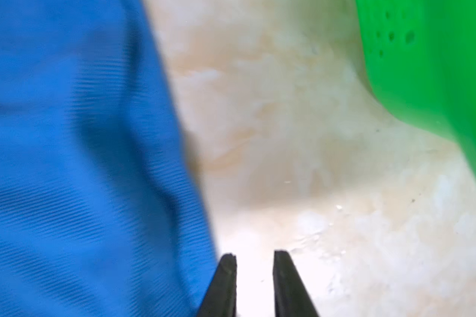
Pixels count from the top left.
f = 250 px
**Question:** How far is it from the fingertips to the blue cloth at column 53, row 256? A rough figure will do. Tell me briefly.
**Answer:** Distance from the fingertips to the blue cloth: 0.10 m.

